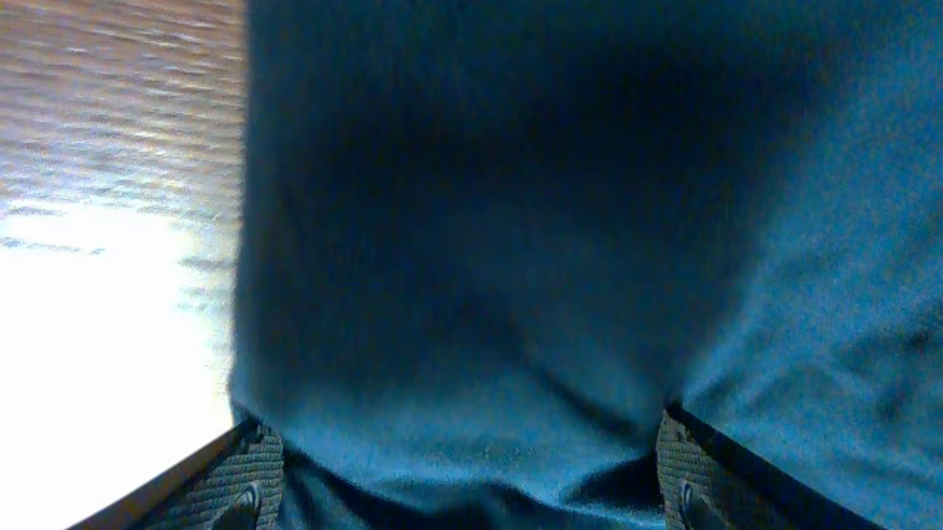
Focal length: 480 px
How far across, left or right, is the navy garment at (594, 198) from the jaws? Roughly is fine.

From here, 24 millimeters to the right.

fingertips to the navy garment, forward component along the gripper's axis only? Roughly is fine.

Roughly 17 millimeters ahead of the tips.

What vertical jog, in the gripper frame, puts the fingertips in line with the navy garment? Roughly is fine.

You need 44 millimeters up.

